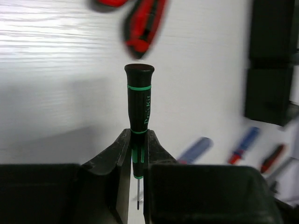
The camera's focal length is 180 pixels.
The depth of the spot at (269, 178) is 58 centimetres.
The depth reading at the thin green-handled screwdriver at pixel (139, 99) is 12 centimetres.
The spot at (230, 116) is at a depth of 36 centimetres.
